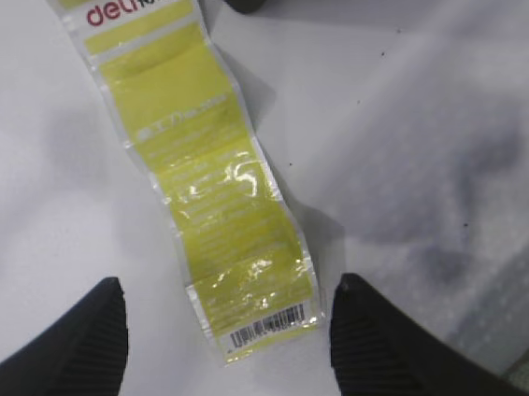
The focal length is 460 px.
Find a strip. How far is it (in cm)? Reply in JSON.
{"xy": [212, 193], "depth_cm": 14.9}
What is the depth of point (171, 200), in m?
0.15
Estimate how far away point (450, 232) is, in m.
0.16
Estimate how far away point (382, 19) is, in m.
0.15
